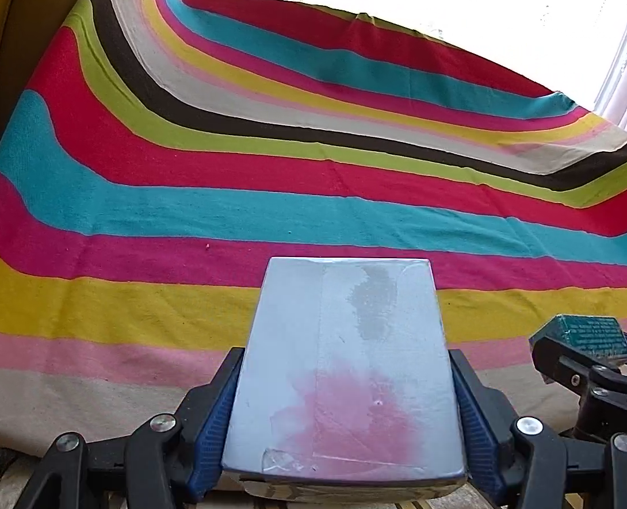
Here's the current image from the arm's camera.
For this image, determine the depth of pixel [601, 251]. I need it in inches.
14.2
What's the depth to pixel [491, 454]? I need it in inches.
2.5
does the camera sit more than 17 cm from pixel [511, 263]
Yes.
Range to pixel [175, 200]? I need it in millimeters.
264
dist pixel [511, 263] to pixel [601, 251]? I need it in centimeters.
22.0
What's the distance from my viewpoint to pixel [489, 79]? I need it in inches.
23.0
